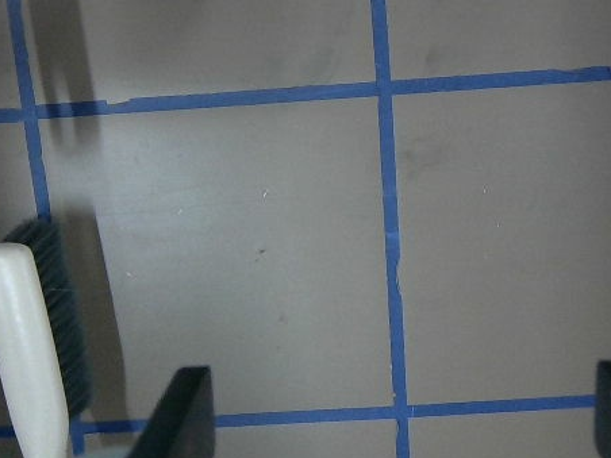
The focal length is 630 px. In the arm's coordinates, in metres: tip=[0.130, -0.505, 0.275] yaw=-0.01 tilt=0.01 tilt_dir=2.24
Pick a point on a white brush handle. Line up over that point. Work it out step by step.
White brush handle: pixel (8, 280)
Spot straight below the gripper: (378, 197)
Error right in the picture: about -0.236 m
Error up in the picture: about -0.039 m
Picture right, in the arm's axes = (cos(yaw), sin(yaw)) = (cos(-0.01), sin(-0.01)) = (1.000, -0.010)
Picture up, in the arm's axes = (-sin(yaw), cos(yaw)) = (0.010, 1.000)
Move = error right * picture right + error up * picture up = -0.236 * (1.000, -0.010) + (-0.039) * (0.010, 1.000) = (-0.236, -0.037) m
New position = tip + move = (0.130, -0.505) + (-0.236, -0.037) = (-0.106, -0.542) m
Length of the move = sqrt((-0.236)^2 + (-0.037)^2) = 0.239 m
Lined up to begin with (within 0.02 m)? 0.239 >= 0.02, so no
